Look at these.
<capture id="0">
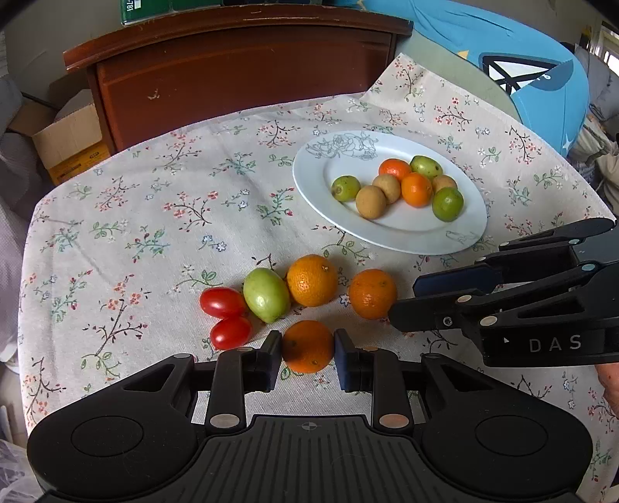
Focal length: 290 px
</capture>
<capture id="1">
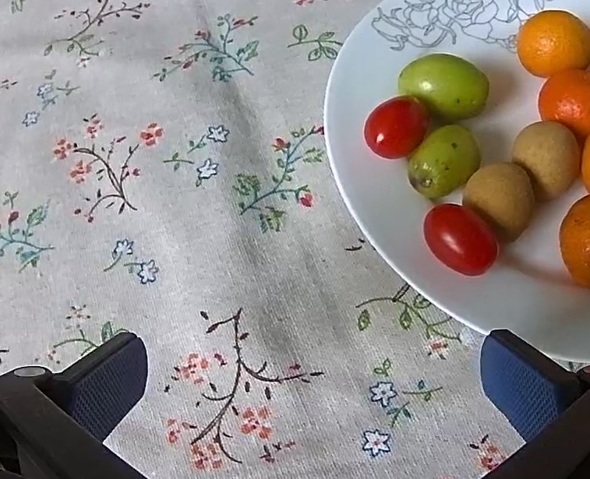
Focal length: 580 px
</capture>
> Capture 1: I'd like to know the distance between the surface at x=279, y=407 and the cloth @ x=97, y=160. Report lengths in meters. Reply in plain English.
The direct distance between the surface at x=279, y=407 and the cloth @ x=97, y=160 works out to 0.134 m.
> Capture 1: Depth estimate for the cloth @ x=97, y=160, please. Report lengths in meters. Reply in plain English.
Relative to the camera, the cloth @ x=97, y=160 sits at a depth of 0.245 m.
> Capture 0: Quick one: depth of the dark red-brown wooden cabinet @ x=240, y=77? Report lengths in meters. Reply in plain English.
The distance between the lens and the dark red-brown wooden cabinet @ x=240, y=77 is 0.306 m.
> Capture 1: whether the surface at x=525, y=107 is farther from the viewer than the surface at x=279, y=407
yes
